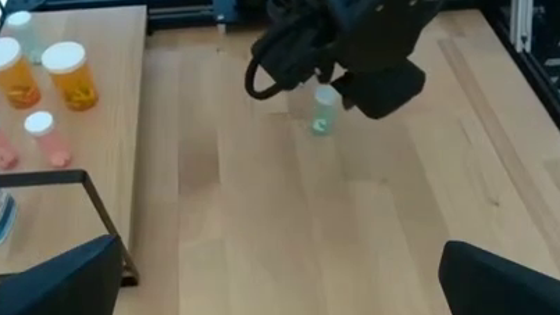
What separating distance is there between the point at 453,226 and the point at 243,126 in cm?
26.5

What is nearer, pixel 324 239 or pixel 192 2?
pixel 324 239

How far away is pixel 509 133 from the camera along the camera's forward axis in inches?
22.73

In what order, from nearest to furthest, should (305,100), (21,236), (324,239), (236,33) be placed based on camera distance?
(21,236) → (324,239) → (305,100) → (236,33)

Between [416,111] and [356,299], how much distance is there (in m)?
0.27

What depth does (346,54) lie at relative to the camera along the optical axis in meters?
0.33

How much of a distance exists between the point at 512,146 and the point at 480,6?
0.924ft

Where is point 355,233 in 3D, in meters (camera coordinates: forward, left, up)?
(0.477, -0.078, -0.081)

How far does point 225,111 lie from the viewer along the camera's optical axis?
0.57 metres

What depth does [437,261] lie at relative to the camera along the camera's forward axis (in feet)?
1.52

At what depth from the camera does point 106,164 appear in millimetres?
459

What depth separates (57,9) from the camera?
0.67 m

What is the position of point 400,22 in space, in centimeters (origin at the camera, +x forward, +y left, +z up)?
(32.1, -8.2, 9.2)

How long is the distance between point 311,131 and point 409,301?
0.754 feet

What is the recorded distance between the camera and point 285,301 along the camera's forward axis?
1.396 feet

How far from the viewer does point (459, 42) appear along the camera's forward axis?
685mm

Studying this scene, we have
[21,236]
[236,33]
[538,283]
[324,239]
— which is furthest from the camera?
[236,33]

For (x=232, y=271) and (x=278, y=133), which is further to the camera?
(x=278, y=133)

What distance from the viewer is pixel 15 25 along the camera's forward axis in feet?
1.66

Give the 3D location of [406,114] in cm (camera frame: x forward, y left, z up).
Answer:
(58.9, -15.8, 5.4)

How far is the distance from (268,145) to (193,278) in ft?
0.62

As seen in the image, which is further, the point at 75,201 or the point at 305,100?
the point at 305,100

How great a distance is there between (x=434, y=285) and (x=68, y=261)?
16.65 inches
